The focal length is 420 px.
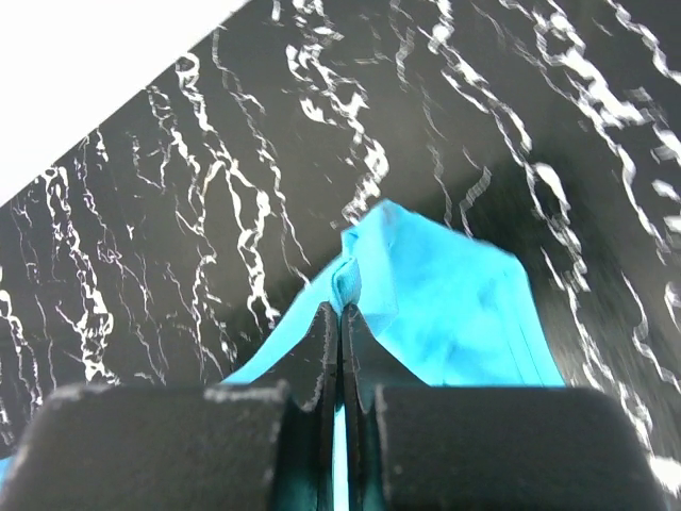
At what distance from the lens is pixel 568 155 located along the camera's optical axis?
10.81 inches

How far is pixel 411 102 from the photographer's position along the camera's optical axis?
318 mm

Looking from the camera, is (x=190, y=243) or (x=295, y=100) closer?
(x=295, y=100)

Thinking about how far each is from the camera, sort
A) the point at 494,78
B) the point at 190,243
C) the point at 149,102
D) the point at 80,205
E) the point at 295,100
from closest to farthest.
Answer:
the point at 494,78
the point at 295,100
the point at 190,243
the point at 149,102
the point at 80,205

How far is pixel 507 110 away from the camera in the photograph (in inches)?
11.47

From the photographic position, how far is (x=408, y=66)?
32.1cm

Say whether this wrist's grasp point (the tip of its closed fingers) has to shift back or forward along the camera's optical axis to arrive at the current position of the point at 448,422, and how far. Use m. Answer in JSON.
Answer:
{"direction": "back", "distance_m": 0.117}

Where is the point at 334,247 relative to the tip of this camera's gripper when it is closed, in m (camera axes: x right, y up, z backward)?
(-0.006, 0.029, -0.185)

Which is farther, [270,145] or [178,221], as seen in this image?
[178,221]

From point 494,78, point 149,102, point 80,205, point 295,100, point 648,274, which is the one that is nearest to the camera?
point 648,274

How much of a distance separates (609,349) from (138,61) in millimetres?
464

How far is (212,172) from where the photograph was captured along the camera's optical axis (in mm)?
386

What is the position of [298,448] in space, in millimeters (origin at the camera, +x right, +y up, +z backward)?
(-5, -22, -49)

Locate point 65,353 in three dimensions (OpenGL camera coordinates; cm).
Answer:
(-30.3, -10.2, -44.6)

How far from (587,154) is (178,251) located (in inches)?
13.66

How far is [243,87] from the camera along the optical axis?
380 millimetres

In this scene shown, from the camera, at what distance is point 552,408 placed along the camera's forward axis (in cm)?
3.3

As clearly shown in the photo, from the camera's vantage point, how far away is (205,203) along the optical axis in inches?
15.22

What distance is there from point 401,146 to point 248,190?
14.1cm

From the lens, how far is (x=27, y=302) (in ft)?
1.563

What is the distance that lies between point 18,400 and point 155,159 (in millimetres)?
324

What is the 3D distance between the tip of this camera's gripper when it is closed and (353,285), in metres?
0.012

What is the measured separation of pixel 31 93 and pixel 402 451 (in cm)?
49.1

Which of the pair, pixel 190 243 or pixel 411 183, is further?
pixel 190 243

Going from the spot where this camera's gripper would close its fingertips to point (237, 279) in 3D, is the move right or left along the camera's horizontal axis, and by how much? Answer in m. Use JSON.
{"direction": "left", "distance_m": 0.092}

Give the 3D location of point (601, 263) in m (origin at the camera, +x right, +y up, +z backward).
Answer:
(0.164, -0.002, -0.263)

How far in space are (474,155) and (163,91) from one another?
31.6 cm
